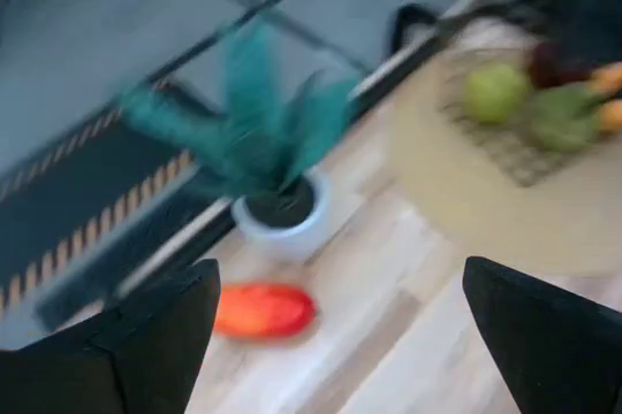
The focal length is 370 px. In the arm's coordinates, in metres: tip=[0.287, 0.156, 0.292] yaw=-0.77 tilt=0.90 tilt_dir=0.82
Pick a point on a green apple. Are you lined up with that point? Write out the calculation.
Green apple: at (497, 87)
Where the gripper would land, going straight down: (330, 389)
Gap right in the picture ≈ 0.215 m
Gap up in the picture ≈ 0.324 m
Picture right, in the arm's axes = (cos(yaw), sin(yaw)) = (cos(-0.77), sin(-0.77)) = (0.718, -0.696)
Picture up, in the arm's axes = (-sin(yaw), cos(yaw)) = (0.696, 0.718)
Move = gap right × picture right + gap up × picture up = 0.215 × (0.718, -0.696) + 0.324 × (0.696, 0.718) = (0.380, 0.083) m
New position = tip + move = (0.287, 0.156) + (0.380, 0.083) = (0.667, 0.239) m
Length of the move = √(0.380² + 0.083²) = 0.389 m
Lined up (within 0.02 m)? 0.389 ≥ 0.02, so no
